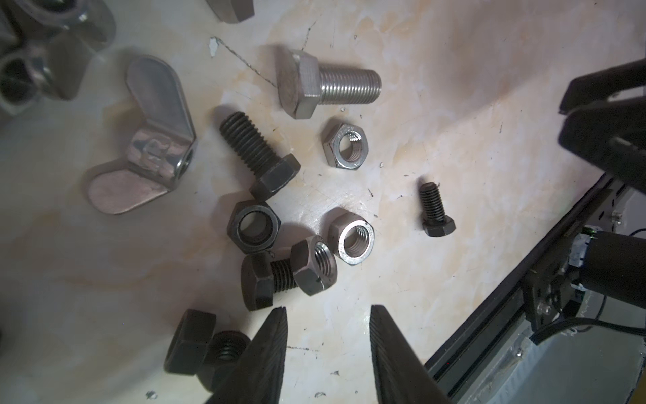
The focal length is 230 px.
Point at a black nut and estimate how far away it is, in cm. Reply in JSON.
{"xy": [256, 243], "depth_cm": 10.0}
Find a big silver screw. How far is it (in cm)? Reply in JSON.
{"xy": [313, 85], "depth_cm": 8.8}
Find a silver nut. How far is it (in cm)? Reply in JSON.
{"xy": [351, 237], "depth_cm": 12.7}
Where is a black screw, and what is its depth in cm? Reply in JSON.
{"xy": [274, 170], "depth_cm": 8.7}
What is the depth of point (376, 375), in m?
0.087
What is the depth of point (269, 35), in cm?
10.0
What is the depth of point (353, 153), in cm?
12.3
